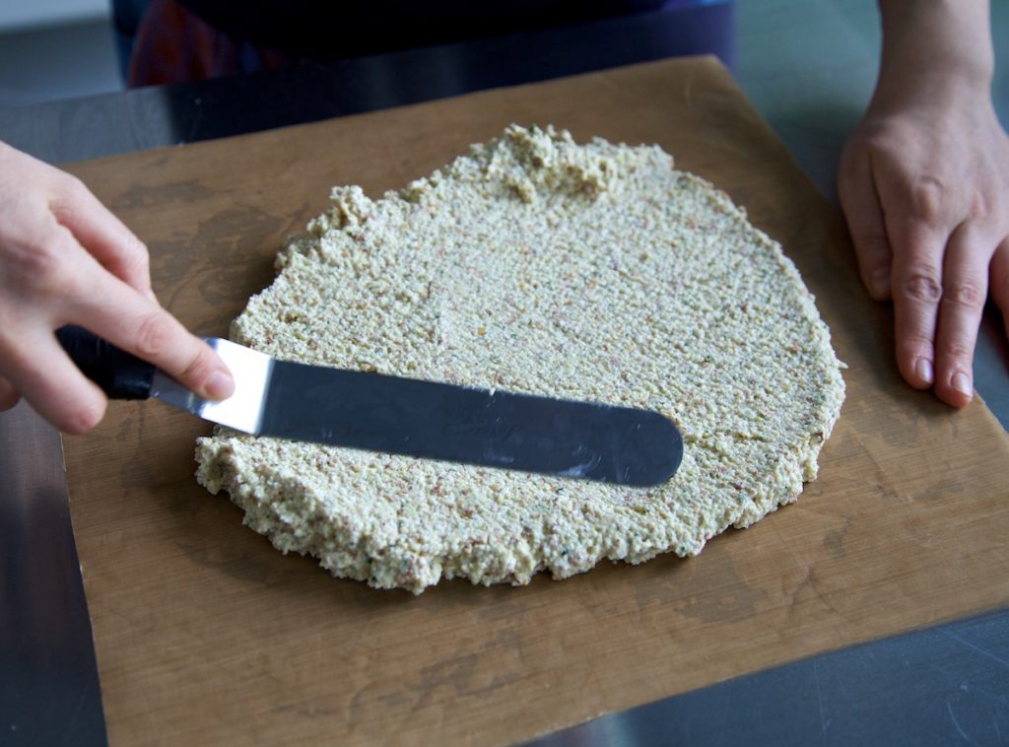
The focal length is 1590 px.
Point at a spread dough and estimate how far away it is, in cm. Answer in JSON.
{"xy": [540, 327], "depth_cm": 76.3}
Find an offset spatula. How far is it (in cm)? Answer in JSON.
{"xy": [405, 417], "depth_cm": 69.9}
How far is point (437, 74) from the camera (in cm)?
95.1
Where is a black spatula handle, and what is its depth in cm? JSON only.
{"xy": [107, 365], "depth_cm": 65.2}
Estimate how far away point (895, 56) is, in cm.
88.9
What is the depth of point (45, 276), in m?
0.617
